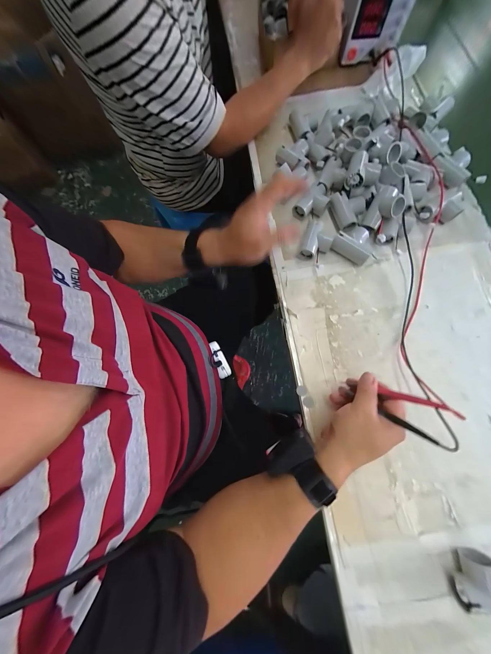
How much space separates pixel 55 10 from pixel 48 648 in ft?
2.380

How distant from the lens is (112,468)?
180 mm

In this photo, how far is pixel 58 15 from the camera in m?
0.333

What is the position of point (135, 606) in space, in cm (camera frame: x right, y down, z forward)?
(-9.3, 23.8, 18.4)

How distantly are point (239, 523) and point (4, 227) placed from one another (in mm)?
391

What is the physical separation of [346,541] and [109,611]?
298mm

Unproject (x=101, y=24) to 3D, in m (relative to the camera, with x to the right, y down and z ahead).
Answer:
(-0.200, -0.422, 0.300)

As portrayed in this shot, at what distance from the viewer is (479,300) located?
396 millimetres

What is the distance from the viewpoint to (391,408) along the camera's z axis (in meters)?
0.292

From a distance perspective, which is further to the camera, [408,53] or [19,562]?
[408,53]

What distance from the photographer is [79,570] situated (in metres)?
0.159

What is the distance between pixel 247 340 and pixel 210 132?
842 mm

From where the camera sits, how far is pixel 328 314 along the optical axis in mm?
405

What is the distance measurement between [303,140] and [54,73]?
1626 millimetres

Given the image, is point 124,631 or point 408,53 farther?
point 408,53

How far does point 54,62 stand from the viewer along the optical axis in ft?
3.661

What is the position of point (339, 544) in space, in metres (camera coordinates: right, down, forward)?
(0.135, 0.312, 0.309)

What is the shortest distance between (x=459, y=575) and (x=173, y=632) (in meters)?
0.369

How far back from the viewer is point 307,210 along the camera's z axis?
45.3 cm

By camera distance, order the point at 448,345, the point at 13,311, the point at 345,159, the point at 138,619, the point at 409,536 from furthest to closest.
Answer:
the point at 345,159 → the point at 448,345 → the point at 409,536 → the point at 138,619 → the point at 13,311

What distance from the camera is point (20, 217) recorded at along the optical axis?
0.676ft

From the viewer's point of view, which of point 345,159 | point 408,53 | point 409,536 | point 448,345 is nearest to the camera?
point 409,536
